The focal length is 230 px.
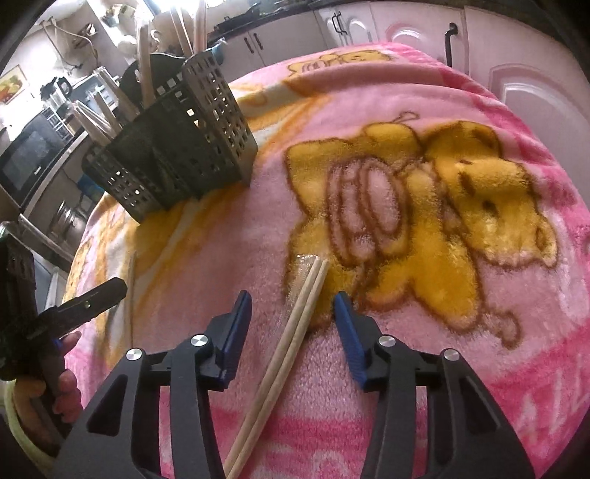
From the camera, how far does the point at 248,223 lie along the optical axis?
17.2cm

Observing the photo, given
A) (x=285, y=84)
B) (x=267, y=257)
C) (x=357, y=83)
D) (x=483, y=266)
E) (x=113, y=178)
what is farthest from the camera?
(x=285, y=84)

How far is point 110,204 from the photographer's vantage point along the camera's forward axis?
0.339 metres

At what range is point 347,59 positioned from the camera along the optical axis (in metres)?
0.320

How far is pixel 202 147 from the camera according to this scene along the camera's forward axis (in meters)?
0.166

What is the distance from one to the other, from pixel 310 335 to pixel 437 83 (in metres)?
0.328

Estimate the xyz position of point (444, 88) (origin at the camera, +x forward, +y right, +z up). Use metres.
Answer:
(0.184, 0.187, 0.190)

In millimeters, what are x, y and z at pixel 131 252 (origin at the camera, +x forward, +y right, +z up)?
(219, -192, -12)

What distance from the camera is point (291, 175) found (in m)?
0.182

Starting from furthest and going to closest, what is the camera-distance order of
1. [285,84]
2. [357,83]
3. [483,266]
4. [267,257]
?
[285,84], [357,83], [267,257], [483,266]

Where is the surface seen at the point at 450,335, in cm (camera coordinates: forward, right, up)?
(8.7, 7.9, -4.7)

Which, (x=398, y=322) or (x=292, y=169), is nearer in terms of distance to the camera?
(x=398, y=322)

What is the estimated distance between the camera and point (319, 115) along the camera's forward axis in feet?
0.727

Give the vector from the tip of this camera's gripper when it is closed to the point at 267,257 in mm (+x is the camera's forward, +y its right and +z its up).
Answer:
(20, -18, 26)

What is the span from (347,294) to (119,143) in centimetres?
22.6

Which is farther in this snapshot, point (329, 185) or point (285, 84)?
point (285, 84)

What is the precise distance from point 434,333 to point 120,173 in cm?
29.2

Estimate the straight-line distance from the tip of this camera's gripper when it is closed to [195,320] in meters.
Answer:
0.073

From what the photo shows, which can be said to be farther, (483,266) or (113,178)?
(113,178)

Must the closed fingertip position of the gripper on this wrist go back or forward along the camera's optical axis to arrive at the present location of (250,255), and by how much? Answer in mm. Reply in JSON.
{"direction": "forward", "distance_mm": 27}

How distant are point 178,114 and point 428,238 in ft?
0.634

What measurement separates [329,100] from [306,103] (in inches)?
1.18

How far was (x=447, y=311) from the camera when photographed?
0.307 feet

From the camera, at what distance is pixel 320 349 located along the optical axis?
0.355 feet

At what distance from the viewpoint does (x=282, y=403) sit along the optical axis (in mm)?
98

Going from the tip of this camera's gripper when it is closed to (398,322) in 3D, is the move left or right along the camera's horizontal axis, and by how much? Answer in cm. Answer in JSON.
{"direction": "right", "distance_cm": 5.2}

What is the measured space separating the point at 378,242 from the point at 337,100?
7.85 inches
